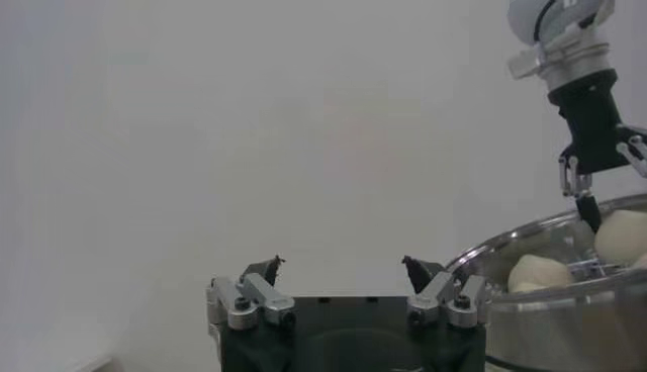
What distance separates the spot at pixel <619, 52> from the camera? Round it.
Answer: The range from the camera to the spot at pixel <619, 52> is 63 cm.
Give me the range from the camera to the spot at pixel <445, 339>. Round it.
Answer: The range from the camera to the spot at pixel <445, 339> is 14 cm.
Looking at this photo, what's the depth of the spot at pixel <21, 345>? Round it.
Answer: The photo places the spot at pixel <21, 345> at a depth of 68 cm.
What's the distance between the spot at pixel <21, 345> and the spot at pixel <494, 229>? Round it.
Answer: The real-world distance between the spot at pixel <21, 345> and the spot at pixel <494, 229> is approximately 98 cm.
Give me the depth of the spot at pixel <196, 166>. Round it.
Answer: The distance between the camera and the spot at pixel <196, 166> comes out to 67 cm.
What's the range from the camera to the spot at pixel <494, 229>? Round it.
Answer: The camera sees the spot at pixel <494, 229> at a depth of 63 cm.
